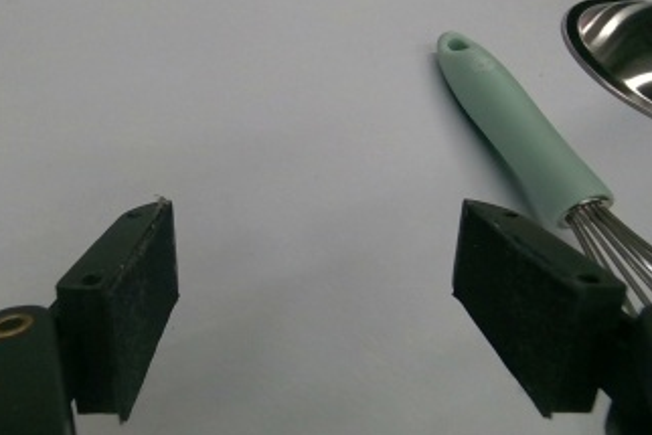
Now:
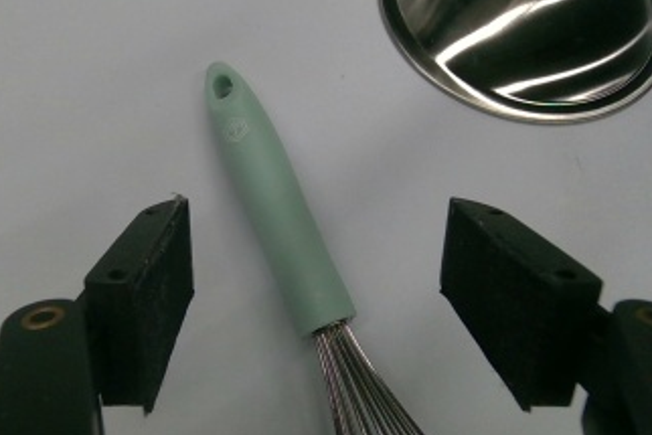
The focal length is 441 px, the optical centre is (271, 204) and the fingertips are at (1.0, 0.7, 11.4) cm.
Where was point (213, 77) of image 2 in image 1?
[447, 40]
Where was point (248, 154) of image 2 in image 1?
[493, 81]
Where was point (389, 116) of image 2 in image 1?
[586, 110]
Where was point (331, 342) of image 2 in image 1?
[589, 214]
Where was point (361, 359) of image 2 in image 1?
[622, 224]
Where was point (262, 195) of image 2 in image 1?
[504, 107]
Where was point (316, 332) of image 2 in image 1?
[573, 208]
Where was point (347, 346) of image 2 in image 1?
[606, 215]
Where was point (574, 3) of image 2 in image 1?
out of view
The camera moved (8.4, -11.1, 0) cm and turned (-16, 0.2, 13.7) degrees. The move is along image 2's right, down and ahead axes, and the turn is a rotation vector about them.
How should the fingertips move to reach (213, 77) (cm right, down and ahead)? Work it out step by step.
Same point in image 1: (447, 40)
Lens distortion: small
Without the rotation = (447, 40) rotated by (16, -0.2, -13.7) degrees = (409, -167)
Shift in y = -167 − 77 = -244 px
Pixels from centre = -167 − 204 = -371 px
Depth = (focal length × move down − pixels from centre × move ahead) ÷ shift = (441 × (-11.1) − (-371) × 0) ÷ (-244) = (-4895.1 − 0) ÷ (-244) = -4895.1 ÷ (-244) = 20.1 cm
Right of the camera = (x − centre x) × depth ÷ focal length = (213 − 271) × 20.1 ÷ 441 = -2.6 cm
Down from the camera = (y − centre y) × depth ÷ focal length = (77 − 204) × 20.1 ÷ 441 = -5.8 cm
From the fingertips = (right, down, depth) − fingertips = (-2.6, -5.8, 20.1) − (1.0, 0.7, 11.4) = (-3.6, -6.5, 8.7) cm
Between the fingers? no
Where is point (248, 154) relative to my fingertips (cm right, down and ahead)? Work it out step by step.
Same point in image 1: (493, 81)
Lens distortion: small
Without the rotation = (493, 81) rotated by (16, -0.2, -13.7) degrees = (467, -126)
Shift in y = -126 − 154 = -280 px
Pixels from centre = -126 − 204 = -330 px
Depth = (focal length × move down − pixels from centre × move ahead) ÷ shift = (441 × (-11.1) − (-330) × 0) ÷ (-280) = (-4895.1 − 0) ÷ (-280) = -4895.1 ÷ (-280) = 17.5 cm
Right of the camera = (x − centre x) × depth ÷ focal length = (248 − 271) × 17.5 ÷ 441 = -0.9 cm
Down from the camera = (y − centre y) × depth ÷ focal length = (154 − 204) × 17.5 ÷ 441 = -2.0 cm
From the fingertips = (right, down, depth) − fingertips = (-0.9, -2.0, 17.5) − (1.0, 0.7, 11.4) = (-1.9, -2.7, 6.1) cm
Between the fingers? no
